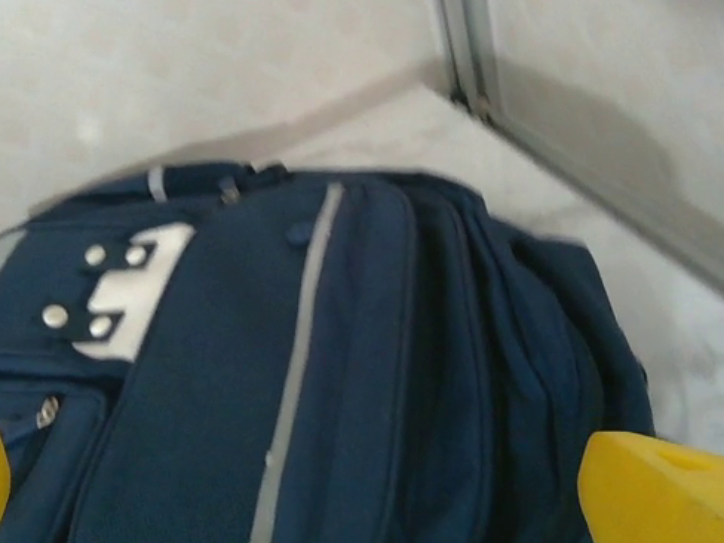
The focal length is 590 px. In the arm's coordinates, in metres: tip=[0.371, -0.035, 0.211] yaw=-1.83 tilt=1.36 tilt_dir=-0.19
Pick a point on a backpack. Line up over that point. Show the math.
Backpack: at (307, 379)
Where the gripper would land: below the picture
Error right in the picture ≈ -0.036 m
Error up in the picture ≈ 0.119 m
Picture right, in the arm's axes = (cos(yaw), sin(yaw)) = (cos(-1.83), sin(-1.83)) = (-0.256, -0.967)
Picture up, in the arm's axes = (-sin(yaw), cos(yaw)) = (0.967, -0.256)
Move = error right × picture right + error up × picture up = -0.036 × (-0.256, -0.967) + 0.119 × (0.967, -0.256) = (0.124, 0.004) m
Target = tip + move = (0.371, -0.035) + (0.124, 0.004) = (0.495, -0.031) m
Distance to move = √(0.124² + 0.004²) = 0.124 m
Lined up before moving (within 0.02 m)? 0.124 ≥ 0.02, so no
